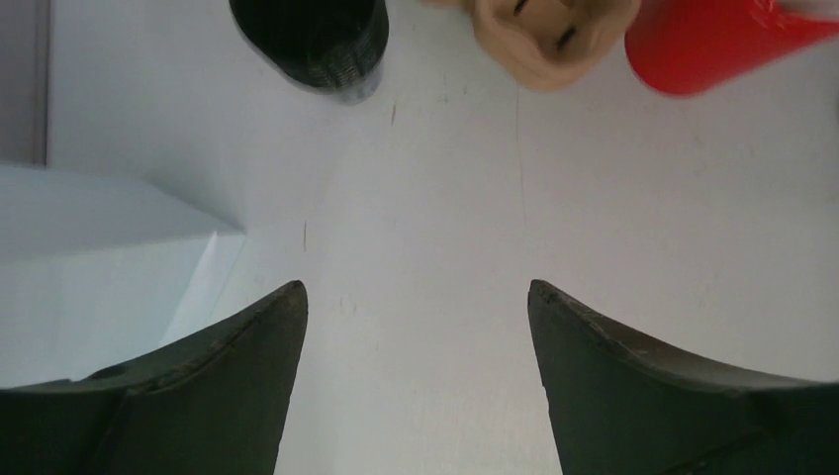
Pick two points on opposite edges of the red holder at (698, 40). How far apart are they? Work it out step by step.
Real span ≈ 13.5 cm
Edge pixels: (626, 47), (802, 47)
Apparent span = 802 - 626 = 176 px
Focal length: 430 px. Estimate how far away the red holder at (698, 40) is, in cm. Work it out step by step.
Depth = focal length × real span / apparent span = 430 × 13.5 / 176 = 33.0 cm
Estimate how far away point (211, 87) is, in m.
0.390
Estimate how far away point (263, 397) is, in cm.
10.7
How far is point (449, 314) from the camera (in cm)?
40.2
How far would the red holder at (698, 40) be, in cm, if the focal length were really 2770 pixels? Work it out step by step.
Depth = focal length × real span / apparent span = 2770 × 13.5 / 176 = 212.5 cm
